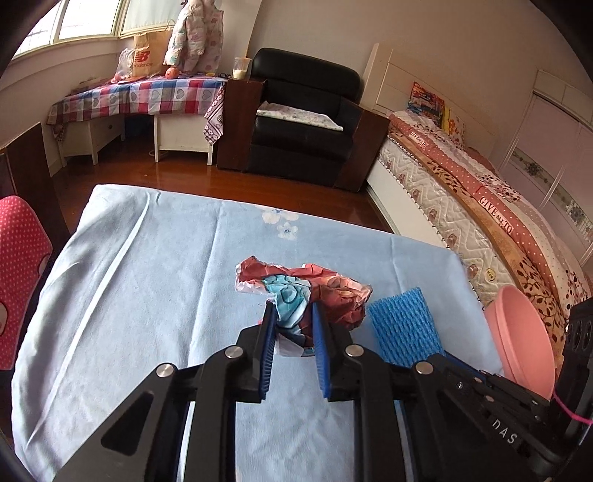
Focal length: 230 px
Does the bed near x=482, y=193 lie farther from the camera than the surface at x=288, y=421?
Yes.
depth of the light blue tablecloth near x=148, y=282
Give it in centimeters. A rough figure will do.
17cm.
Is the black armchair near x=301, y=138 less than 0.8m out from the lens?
No.
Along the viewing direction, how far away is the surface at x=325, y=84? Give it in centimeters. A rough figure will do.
131cm.
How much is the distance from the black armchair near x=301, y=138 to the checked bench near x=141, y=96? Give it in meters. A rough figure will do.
0.95m.
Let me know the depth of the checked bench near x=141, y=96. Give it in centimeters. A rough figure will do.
81cm.
